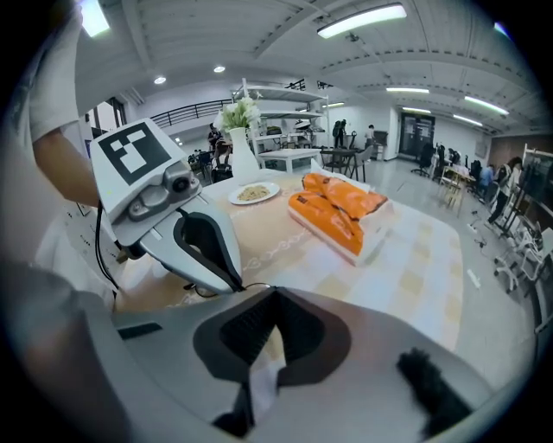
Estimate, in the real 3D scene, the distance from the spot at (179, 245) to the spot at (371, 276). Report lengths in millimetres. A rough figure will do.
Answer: About 210 millimetres
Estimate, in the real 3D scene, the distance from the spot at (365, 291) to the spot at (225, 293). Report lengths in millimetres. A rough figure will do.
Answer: About 148 millimetres
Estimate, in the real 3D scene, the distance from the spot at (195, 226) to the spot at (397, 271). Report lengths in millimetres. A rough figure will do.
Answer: About 252 millimetres
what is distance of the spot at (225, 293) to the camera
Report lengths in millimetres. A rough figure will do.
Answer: About 114 millimetres
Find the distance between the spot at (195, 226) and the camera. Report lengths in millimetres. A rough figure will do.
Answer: About 134 millimetres
